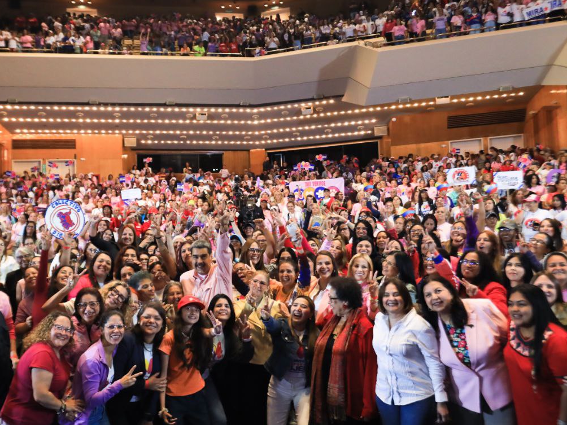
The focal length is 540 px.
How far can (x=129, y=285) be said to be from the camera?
433cm

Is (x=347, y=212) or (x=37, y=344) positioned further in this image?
(x=347, y=212)

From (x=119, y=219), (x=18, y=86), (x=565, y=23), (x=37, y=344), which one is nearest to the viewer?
(x=37, y=344)

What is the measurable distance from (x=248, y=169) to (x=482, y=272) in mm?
20955

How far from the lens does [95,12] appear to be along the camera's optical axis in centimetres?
2348

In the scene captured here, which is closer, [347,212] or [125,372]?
[125,372]

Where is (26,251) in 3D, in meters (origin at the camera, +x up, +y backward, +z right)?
(-0.46, -6.27, -3.04)

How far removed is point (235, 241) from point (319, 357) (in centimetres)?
309

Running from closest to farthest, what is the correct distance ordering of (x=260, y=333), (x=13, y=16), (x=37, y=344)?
1. (x=37, y=344)
2. (x=260, y=333)
3. (x=13, y=16)

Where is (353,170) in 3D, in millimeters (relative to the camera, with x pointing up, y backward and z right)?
(1419, -18001, 2351)

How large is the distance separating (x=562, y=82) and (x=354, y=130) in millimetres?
8725

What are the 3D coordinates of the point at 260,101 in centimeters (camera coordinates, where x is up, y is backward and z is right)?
(392, -1895, -81)

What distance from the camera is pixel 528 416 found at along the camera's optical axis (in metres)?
3.12

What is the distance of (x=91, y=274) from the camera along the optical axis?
15.1ft

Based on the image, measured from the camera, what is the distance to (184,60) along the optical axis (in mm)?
17727

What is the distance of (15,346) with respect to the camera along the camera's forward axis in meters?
4.24

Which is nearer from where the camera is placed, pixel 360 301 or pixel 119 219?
pixel 360 301

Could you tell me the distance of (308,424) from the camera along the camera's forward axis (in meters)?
3.78

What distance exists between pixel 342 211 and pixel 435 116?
13.1 metres

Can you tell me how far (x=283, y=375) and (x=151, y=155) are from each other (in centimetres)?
2174

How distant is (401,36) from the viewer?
16.0m

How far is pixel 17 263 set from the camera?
6233 mm

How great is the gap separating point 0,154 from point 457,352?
68.3ft
